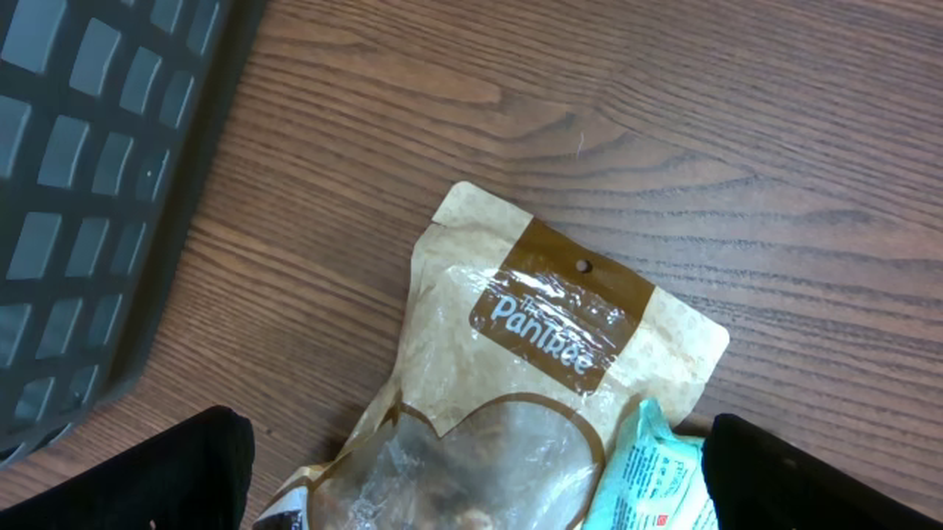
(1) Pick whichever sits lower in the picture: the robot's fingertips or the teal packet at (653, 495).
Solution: the teal packet at (653, 495)
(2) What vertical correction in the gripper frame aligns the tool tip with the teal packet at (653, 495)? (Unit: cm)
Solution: down by 10.7
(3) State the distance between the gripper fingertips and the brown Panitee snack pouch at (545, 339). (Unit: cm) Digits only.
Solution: 13.4
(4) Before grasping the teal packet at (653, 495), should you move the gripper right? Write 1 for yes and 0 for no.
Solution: 1
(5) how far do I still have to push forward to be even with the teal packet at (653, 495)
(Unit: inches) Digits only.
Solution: 2.7
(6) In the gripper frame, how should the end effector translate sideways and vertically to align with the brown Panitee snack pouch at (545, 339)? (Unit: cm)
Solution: right by 3.5, down by 5.8
